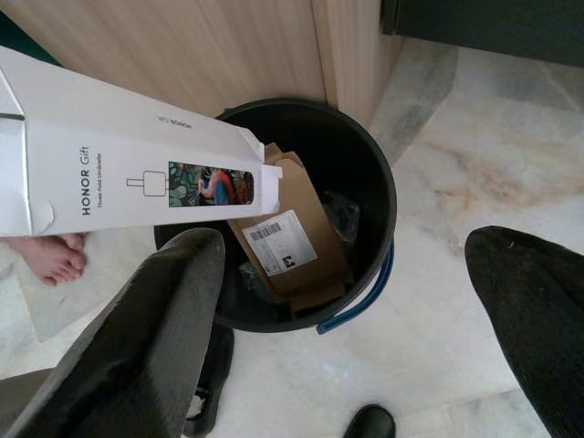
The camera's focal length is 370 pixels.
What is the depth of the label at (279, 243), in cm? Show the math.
Actual span ≈ 8.7 cm
Opposite edges: (256, 255), (304, 231)
Apparent span = √((304 - 256)² + (255 - 231)²) = 54 px
Depth = focal length × actual span / apparent span = 370 × 8.7 / 54 = 59.6 cm
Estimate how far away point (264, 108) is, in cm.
47.6
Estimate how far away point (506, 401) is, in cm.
56.8
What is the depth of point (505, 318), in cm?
8.4
